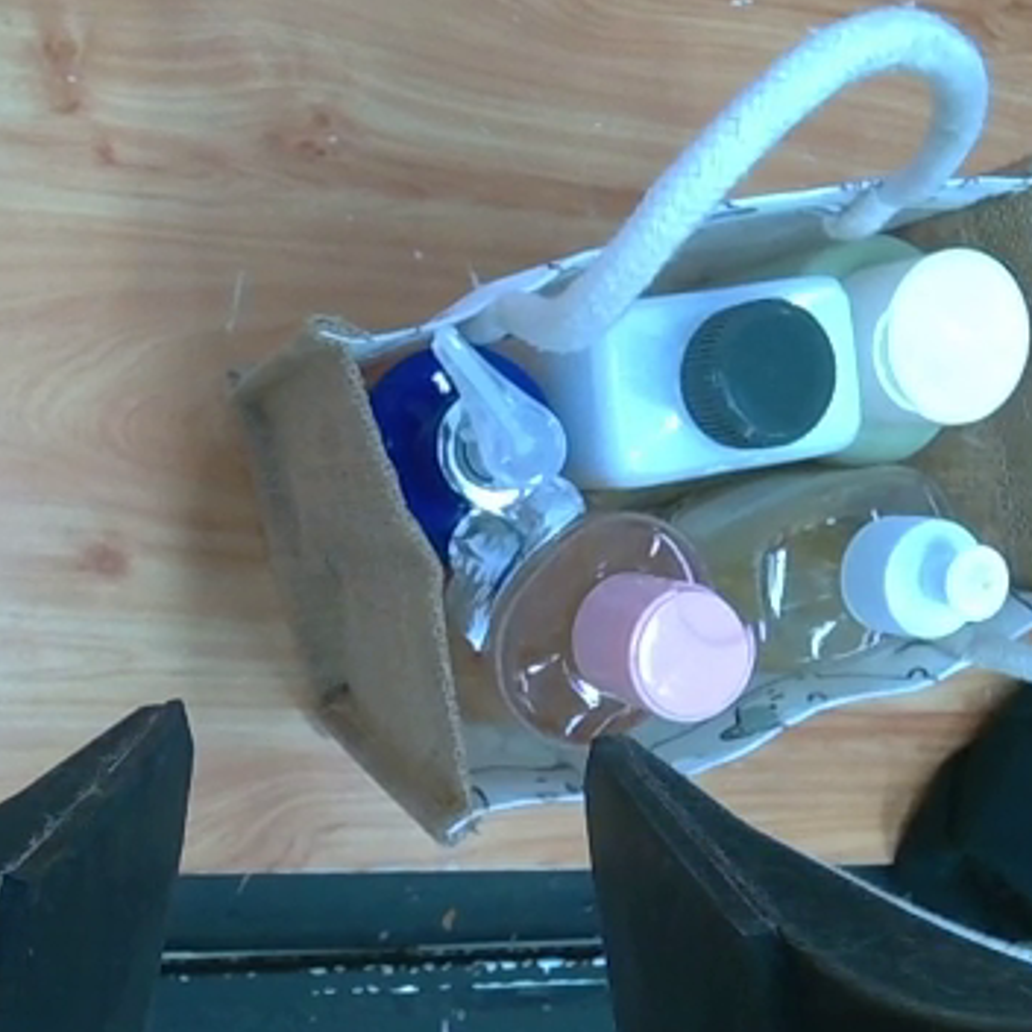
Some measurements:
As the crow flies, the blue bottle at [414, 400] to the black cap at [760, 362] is 8.4cm.
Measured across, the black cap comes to 3.7cm.
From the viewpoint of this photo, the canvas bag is 33.0cm away.
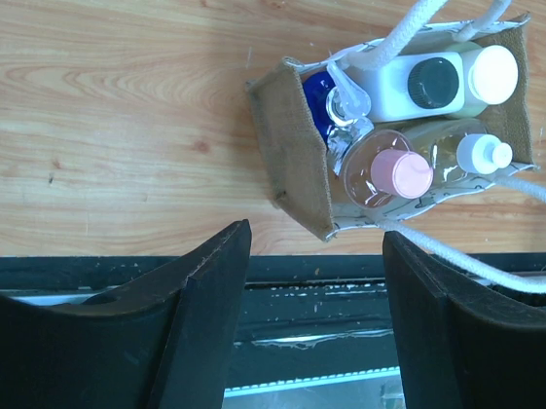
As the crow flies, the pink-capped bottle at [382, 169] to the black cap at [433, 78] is 7.6cm.
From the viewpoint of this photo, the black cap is 26.3cm away.
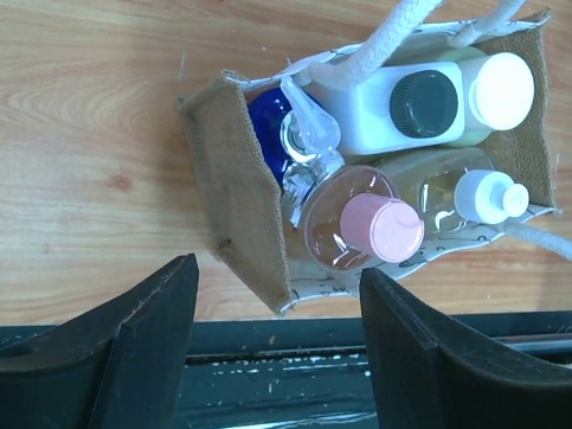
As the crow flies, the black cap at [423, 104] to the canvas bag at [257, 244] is 12.5cm.
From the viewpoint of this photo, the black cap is 23.9cm away.
